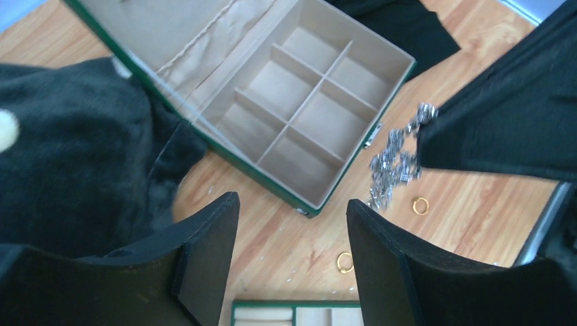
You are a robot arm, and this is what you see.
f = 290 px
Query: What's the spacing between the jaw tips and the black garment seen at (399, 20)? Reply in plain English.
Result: Distance from the fingertips to the black garment seen at (399, 20): 40.5 cm.
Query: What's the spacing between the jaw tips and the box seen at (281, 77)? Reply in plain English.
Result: Distance from the fingertips to the box seen at (281, 77): 28.6 cm.
